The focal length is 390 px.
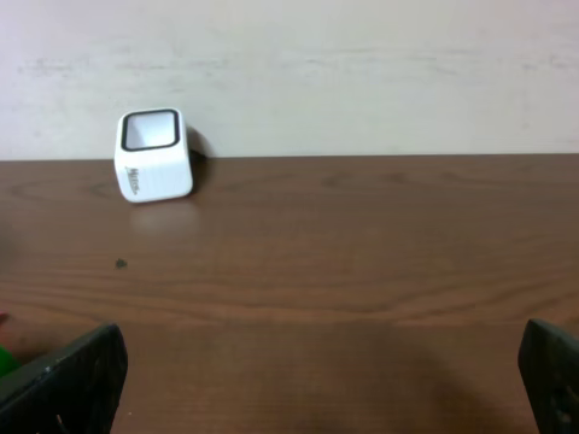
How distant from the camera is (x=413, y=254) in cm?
38.5

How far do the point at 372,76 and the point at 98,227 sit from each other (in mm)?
408

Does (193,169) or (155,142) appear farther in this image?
(193,169)

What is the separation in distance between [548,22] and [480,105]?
13.0 centimetres

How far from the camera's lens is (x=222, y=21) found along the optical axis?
531 millimetres

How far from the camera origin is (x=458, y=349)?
0.937ft

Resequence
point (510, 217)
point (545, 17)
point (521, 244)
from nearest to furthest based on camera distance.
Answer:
point (521, 244) < point (510, 217) < point (545, 17)

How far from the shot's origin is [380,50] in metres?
0.529

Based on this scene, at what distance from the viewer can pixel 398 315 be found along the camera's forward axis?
0.319 metres

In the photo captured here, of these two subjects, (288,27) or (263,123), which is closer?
(288,27)

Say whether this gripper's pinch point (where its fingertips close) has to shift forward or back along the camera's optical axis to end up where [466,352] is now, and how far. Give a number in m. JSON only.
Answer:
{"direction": "forward", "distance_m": 0.187}

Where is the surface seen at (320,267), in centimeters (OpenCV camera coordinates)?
(3.1, 4.9, 38.1)

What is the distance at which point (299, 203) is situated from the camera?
0.489 meters

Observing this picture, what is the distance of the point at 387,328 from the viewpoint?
30.9cm

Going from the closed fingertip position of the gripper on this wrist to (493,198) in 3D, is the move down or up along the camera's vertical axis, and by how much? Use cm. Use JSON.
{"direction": "up", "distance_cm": 5.8}

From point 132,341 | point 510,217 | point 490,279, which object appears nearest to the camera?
point 132,341

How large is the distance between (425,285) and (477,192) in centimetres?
20.3

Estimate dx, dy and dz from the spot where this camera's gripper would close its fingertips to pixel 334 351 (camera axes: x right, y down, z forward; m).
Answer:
(0.028, 0.067, 0.199)

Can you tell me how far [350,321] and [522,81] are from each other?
1.475ft

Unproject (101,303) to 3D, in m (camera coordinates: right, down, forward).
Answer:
(-0.166, 0.077, 0.360)

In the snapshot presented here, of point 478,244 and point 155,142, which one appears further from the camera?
point 155,142

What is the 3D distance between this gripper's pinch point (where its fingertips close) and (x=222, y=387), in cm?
20.8

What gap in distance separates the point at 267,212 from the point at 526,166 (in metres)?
0.377

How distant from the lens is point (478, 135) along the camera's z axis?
0.575m

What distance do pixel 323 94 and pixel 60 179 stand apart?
407mm

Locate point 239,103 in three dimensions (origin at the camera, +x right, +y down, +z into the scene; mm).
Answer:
(-73, -169, 586)

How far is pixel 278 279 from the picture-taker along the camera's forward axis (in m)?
0.370
